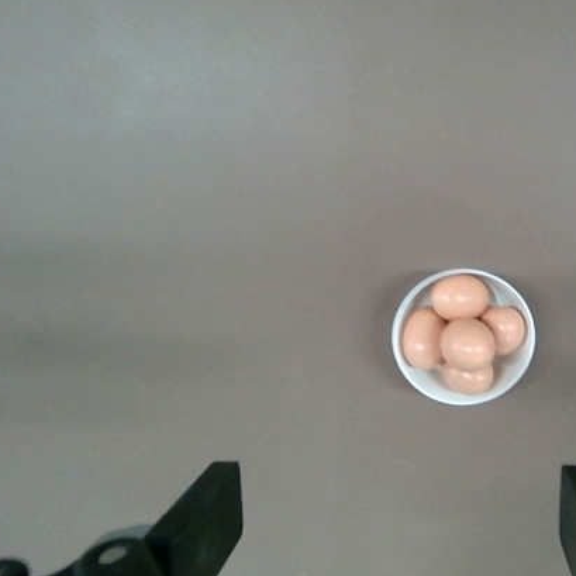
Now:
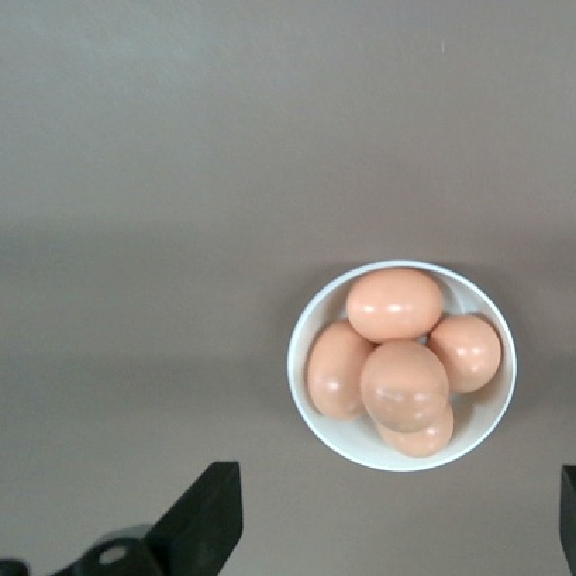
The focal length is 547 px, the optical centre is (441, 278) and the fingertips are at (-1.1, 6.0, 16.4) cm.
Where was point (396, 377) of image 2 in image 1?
[465, 336]
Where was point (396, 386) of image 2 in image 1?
[465, 342]
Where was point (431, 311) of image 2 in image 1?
[482, 303]
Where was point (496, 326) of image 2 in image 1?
[523, 313]
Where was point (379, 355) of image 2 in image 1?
[452, 326]
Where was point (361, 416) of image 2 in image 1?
[436, 367]
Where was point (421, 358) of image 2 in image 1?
[478, 327]
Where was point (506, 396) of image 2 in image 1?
[527, 358]
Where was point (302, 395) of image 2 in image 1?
[399, 353]
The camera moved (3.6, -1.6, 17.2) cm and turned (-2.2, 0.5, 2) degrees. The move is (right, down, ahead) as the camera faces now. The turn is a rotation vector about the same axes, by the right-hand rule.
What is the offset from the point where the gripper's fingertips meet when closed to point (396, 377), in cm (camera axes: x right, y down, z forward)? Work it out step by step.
In image 1: (465, 336)
Lens distortion: small
With the camera's turn undone = (465, 336) rotated by (2.2, -0.5, -2) degrees = (462, 314)
Parallax in x = 462 - 396 = 66 px
Pixels from centre = 462 - 441 = 21 px
Depth = (focal length * move right - pixels from centre * move ahead) / parallax = (547 * 3.6 - 21 * 17.2) / 66 = (1969.2 - 361.2) / 66 = 1608 / 66 = 24.4 cm
Right of the camera = (x - centre x) * depth / focal length = (396 - 441) * 24.4 / 547 = -2.0 cm
Down from the camera = (y - centre y) * depth / focal length = (377 - 278) * 24.4 / 547 = 4.4 cm
From the fingertips = (right, down, depth) - fingertips = (-2.0, 4.4, 24.4) - (-1.1, 6.0, 16.4) = (-0.9, -1.6, 8.0) cm
Between the fingers? no
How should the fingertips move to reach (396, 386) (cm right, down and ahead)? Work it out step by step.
In image 1: (465, 342)
Lens distortion: small
With the camera's turn undone = (465, 342) rotated by (2.2, -0.5, -2) degrees = (462, 320)
Parallax in x = 462 - 396 = 66 px
Pixels from centre = 462 - 441 = 21 px
Depth = (focal length * move right - pixels from centre * move ahead) / parallax = (547 * 3.6 - 21 * 17.2) / 66 = (1969.2 - 361.2) / 66 = 1608 / 66 = 24.4 cm
Right of the camera = (x - centre x) * depth / focal length = (396 - 441) * 24.4 / 547 = -2.0 cm
Down from the camera = (y - centre y) * depth / focal length = (386 - 278) * 24.4 / 547 = 4.8 cm
From the fingertips = (right, down, depth) - fingertips = (-2.0, 4.8, 24.4) - (-1.1, 6.0, 16.4) = (-0.9, -1.2, 8.0) cm
Between the fingers? no
